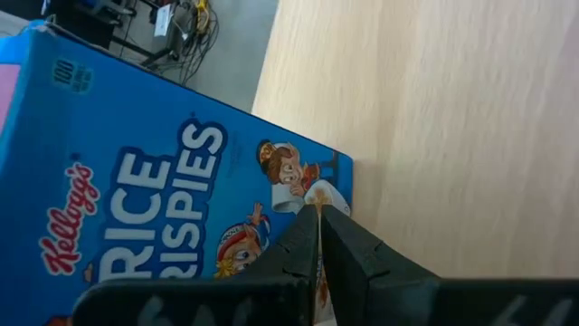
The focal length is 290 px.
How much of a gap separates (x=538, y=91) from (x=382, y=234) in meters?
0.074

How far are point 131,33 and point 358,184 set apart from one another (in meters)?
4.164

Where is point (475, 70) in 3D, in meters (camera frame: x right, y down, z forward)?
(0.069, -0.036, 0.109)

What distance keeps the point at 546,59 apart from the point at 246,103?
6.046 ft

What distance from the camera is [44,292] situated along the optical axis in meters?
0.062

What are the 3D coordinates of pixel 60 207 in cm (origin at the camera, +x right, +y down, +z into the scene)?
(-5.2, 0.9, 6.4)

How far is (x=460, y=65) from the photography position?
0.113m

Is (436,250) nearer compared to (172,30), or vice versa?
(436,250)

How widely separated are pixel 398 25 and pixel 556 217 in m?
0.098

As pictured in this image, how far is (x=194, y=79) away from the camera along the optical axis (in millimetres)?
2391

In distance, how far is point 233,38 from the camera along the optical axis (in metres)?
2.111

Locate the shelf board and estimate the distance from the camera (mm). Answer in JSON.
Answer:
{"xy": [452, 119], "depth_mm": 112}

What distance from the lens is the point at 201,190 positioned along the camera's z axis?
8.9 centimetres

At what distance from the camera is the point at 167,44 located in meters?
2.632

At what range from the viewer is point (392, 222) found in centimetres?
12.0

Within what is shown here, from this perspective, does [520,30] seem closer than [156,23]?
Yes

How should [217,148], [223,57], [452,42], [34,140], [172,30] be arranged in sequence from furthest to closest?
1. [172,30]
2. [223,57]
3. [452,42]
4. [217,148]
5. [34,140]

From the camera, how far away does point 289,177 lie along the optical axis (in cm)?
11.3
